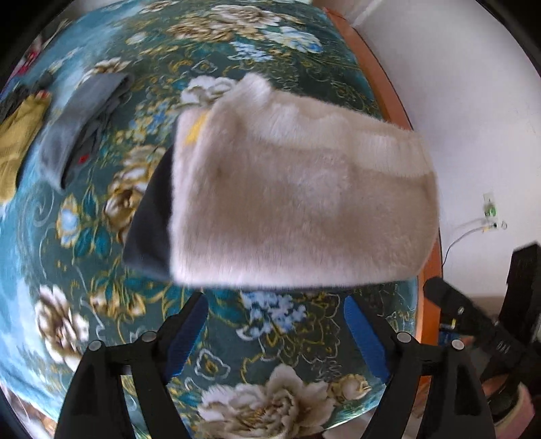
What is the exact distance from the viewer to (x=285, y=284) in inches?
7.13

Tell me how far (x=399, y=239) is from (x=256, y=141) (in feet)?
0.676

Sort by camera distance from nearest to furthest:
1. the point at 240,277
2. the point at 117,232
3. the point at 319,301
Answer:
the point at 240,277
the point at 117,232
the point at 319,301

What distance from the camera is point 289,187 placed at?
193 mm

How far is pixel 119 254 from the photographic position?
250 millimetres

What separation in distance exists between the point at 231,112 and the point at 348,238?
0.578 ft

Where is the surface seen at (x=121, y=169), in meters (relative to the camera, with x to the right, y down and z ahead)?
(-0.251, -0.107, 0.261)

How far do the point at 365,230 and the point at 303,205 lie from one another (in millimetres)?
80

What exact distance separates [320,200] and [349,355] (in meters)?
0.326

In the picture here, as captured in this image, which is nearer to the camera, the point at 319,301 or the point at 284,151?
the point at 284,151

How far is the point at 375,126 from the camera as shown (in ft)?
0.790

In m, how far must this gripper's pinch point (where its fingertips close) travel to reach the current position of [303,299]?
0.224

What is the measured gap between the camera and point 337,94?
0.416 meters

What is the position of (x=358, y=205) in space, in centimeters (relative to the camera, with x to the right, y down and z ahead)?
(9.4, -3.2, 21.6)

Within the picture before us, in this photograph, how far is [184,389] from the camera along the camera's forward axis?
0.247m

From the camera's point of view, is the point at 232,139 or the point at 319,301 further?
the point at 319,301

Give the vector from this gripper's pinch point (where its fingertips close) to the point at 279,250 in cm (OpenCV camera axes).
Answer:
(0.5, -2.1, 4.9)

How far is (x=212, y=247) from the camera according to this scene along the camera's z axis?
159 millimetres

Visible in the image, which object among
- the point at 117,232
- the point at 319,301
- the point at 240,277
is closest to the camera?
the point at 240,277

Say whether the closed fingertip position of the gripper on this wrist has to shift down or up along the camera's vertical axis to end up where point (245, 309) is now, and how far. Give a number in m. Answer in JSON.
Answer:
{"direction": "down", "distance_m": 0.081}

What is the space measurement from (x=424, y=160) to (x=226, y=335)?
0.412m

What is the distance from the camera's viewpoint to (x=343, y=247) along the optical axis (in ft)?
0.668

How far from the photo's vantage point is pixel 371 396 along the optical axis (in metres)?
0.342

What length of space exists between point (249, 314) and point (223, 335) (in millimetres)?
53

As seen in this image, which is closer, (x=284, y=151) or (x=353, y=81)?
(x=284, y=151)

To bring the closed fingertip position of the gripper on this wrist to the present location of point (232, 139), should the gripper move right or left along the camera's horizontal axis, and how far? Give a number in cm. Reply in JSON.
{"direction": "left", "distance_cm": 3.9}

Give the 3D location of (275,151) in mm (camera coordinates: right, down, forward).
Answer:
(1, -83, 196)
